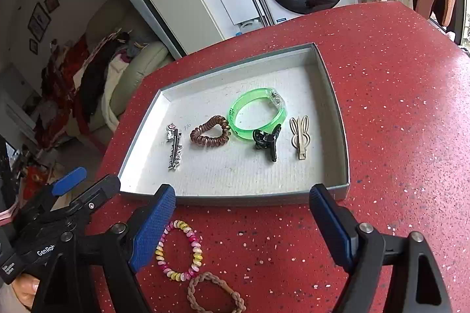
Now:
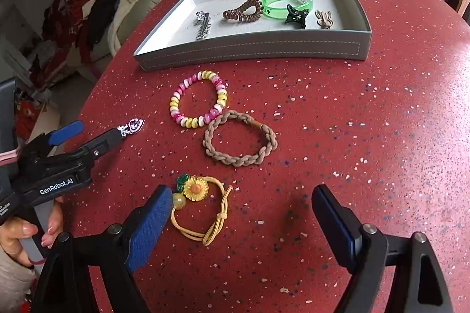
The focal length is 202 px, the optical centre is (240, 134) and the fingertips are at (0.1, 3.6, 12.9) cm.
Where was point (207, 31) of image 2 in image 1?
[178, 158]
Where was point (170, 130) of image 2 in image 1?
[161, 276]
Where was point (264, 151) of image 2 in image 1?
out of view
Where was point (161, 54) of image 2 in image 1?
[137, 195]
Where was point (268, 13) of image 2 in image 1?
[237, 133]
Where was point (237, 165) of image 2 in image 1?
out of view
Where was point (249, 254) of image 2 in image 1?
out of view
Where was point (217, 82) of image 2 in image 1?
[191, 237]
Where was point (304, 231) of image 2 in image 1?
out of view
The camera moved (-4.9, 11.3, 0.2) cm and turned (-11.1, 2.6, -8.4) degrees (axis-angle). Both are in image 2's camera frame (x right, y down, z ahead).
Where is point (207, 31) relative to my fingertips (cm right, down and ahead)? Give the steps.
In image 1: (178, 158)
Lens distortion: too large to triangulate
Depth by eye: about 25.8 cm
Right of the camera: about -4.8 cm
Down from the camera: about -14.6 cm
From the fingertips = (right, down, depth) - fingertips = (-4.8, -14.6, 25.8) - (0.1, 3.6, 12.9) = (-4.9, -18.2, 12.9) cm
Would the fingertips close on that exact spot? no
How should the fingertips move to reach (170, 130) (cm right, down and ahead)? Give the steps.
In image 1: (161, 276)
Lens distortion: too large to triangulate
Depth by eye: about 19.3 cm
Right of the camera: about -7.0 cm
Down from the camera: about -0.3 cm
From the fingertips = (right, down, depth) - fingertips = (-7.0, -0.3, 19.3) - (0.1, 3.6, 12.9) = (-7.1, -3.9, 6.4) cm
Would the fingertips close on that exact spot? no
